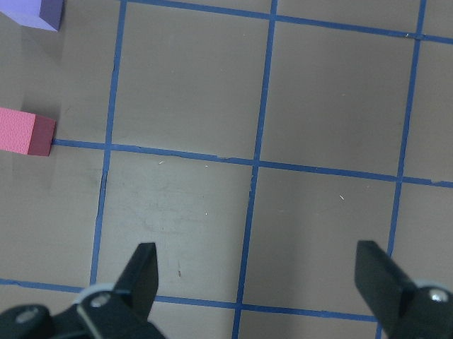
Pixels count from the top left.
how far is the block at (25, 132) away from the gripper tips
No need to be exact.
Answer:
44 centimetres
